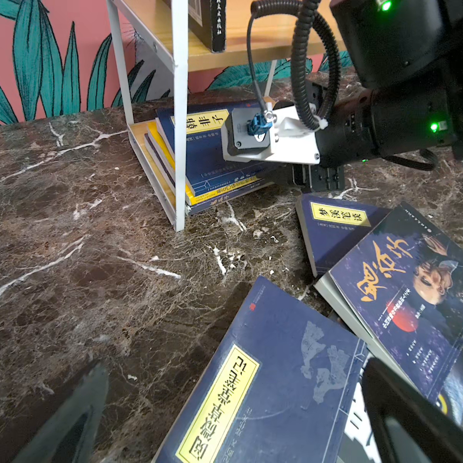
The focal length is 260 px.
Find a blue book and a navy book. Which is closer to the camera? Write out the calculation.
Blue book: at (267, 406), depth ≈ 23.3 cm
Navy book: at (213, 172), depth ≈ 32.8 cm
Compare the depths: 23.3 < 32.8
Closer: blue book
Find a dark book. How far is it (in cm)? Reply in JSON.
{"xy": [406, 288], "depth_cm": 30.8}
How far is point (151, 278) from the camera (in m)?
0.32
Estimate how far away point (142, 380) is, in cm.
25.2
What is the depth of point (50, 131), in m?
0.45
